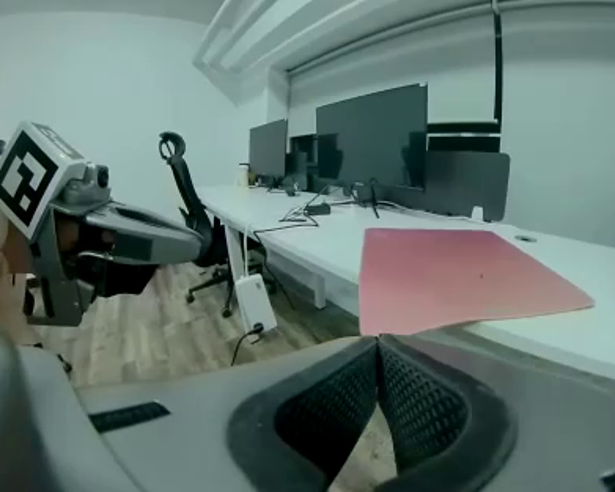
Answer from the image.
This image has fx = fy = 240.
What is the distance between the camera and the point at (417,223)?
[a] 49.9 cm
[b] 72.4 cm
[b]
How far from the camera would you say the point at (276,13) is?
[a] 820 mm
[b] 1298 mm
[b]
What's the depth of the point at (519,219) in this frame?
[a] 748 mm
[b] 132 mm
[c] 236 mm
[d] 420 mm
[a]
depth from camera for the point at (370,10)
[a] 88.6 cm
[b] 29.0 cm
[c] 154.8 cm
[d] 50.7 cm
[a]
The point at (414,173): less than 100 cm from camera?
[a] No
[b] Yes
[b]
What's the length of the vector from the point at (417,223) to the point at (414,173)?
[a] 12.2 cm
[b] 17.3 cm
[b]
